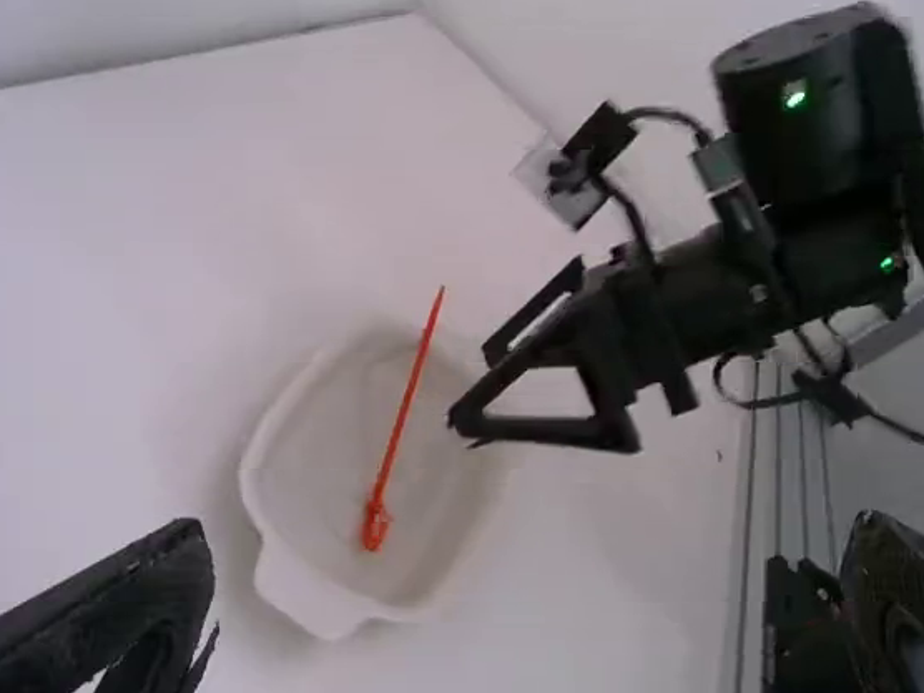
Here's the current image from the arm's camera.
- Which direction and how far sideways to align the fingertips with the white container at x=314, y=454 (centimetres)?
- Close to 13.2 centimetres to the left.
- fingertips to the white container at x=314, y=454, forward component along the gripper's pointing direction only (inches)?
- The white container at x=314, y=454 is 10.0 inches ahead.
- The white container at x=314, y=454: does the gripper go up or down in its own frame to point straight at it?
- The gripper should go down.
